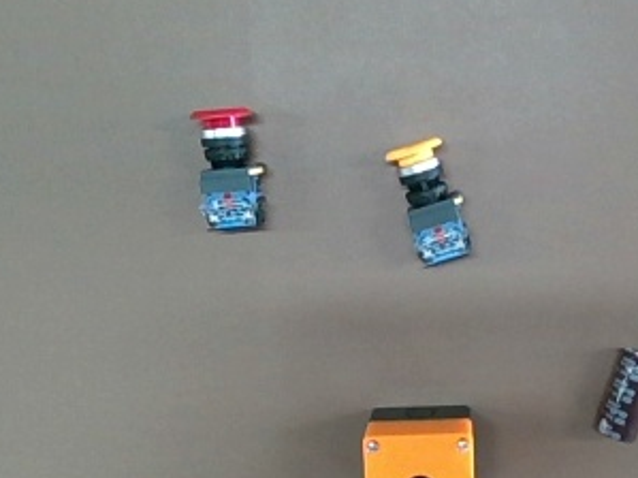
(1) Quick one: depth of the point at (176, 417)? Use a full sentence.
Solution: The camera's distance to the point at (176, 417) comes out to 61.6 centimetres.
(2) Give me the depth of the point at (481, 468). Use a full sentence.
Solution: From where the picture was taken, the point at (481, 468) is about 58.5 centimetres away.
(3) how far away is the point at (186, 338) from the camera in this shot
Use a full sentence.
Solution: In this image, the depth of the point at (186, 338) is roughly 60.7 centimetres.
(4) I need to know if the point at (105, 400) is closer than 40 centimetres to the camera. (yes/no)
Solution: no
